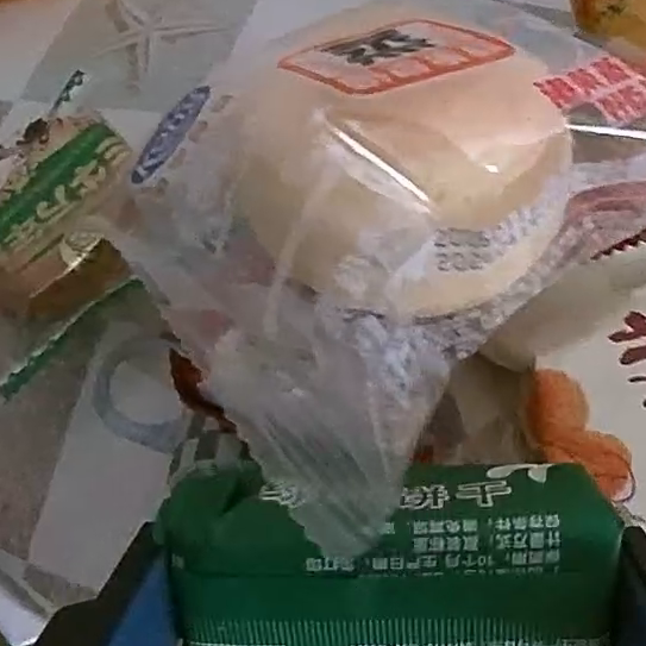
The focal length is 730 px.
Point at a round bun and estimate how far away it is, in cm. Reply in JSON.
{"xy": [407, 154], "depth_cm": 9.1}
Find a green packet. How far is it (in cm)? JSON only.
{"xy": [466, 621], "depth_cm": 10.2}
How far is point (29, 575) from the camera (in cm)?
14.6
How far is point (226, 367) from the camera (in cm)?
9.2
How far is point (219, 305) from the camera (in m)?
0.094
